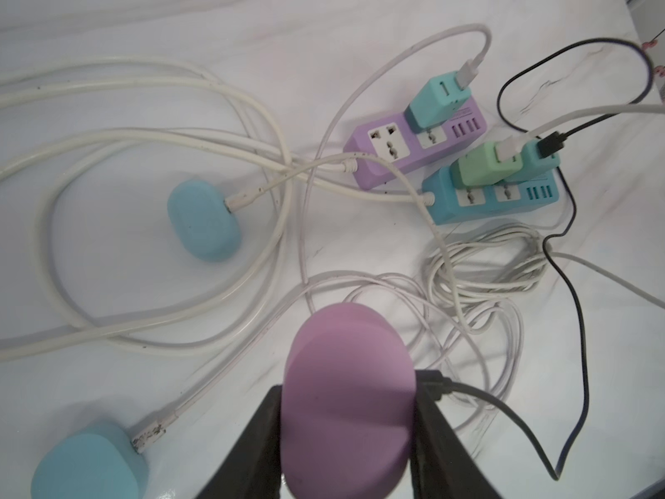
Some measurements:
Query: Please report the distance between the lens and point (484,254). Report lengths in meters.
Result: 0.293 meters
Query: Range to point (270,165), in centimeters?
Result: 24.0 centimeters
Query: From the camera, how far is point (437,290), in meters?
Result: 0.262 meters
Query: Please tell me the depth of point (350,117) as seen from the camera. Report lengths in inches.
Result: 11.3 inches
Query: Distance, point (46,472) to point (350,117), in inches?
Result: 12.7 inches
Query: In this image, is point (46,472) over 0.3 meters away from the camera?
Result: nope
